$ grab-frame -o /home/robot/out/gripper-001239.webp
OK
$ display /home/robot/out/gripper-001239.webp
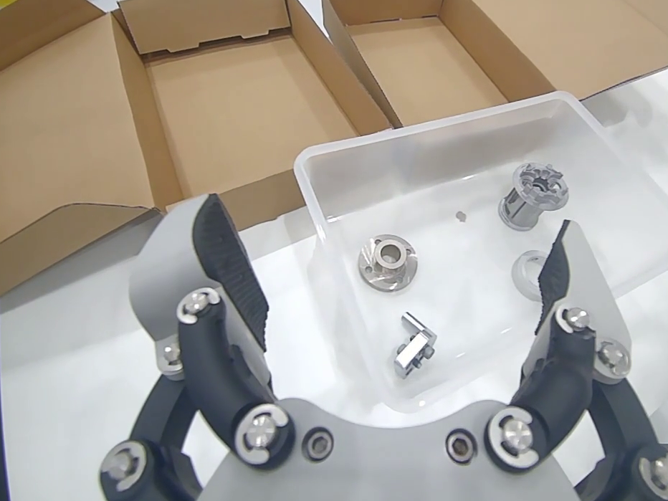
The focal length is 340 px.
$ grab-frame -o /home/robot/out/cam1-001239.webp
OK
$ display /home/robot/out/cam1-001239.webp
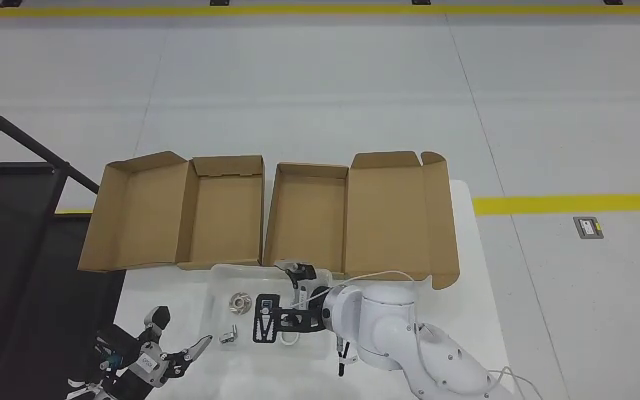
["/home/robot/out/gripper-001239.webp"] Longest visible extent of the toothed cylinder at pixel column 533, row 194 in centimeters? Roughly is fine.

8 centimeters

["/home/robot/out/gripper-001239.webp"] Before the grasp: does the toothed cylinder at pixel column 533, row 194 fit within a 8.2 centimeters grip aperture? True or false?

True

